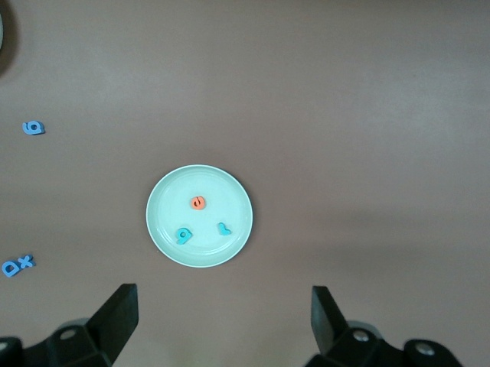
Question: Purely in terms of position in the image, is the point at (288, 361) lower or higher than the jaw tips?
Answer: lower

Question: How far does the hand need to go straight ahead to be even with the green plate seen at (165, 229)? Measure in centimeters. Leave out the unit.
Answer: 40.4

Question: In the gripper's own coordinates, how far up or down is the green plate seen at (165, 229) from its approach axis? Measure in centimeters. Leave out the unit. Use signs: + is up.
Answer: -7.4

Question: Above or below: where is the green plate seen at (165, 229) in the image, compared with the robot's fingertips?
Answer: above

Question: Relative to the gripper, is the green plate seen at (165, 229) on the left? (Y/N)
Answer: Y

